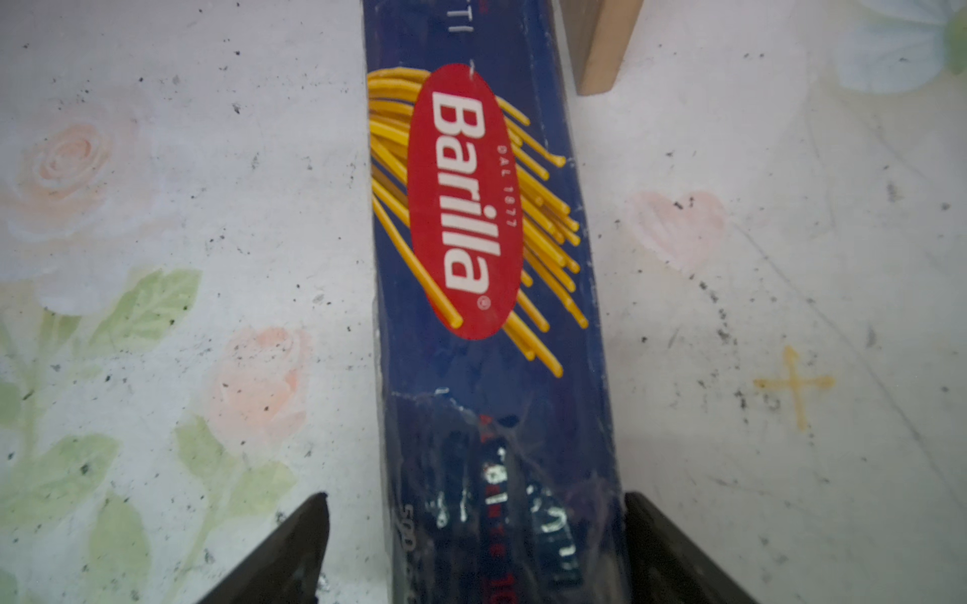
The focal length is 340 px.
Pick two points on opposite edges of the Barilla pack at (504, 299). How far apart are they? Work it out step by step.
Real span ≈ 5.8 cm
Endpoints: (377, 307), (594, 295)
Span in pixels = √((594 - 377)² + (307 - 295)²) = 217 px
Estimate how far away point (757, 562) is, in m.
0.110
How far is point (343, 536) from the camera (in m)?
0.122
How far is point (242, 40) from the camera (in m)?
0.170
